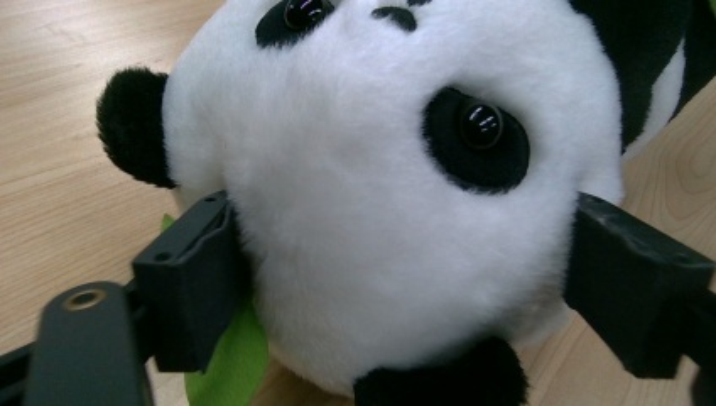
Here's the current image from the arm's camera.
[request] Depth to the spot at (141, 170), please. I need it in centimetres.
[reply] It's roughly 10.4 cm from the lens.
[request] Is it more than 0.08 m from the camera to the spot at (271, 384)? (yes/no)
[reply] yes
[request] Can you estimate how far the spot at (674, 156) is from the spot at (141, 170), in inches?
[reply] roughly 11.8 in
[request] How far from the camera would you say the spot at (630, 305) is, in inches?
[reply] Depth: 2.5 in.
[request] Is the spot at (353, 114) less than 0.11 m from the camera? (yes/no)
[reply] yes
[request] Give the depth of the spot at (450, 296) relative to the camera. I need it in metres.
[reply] 0.070 m, roughly.
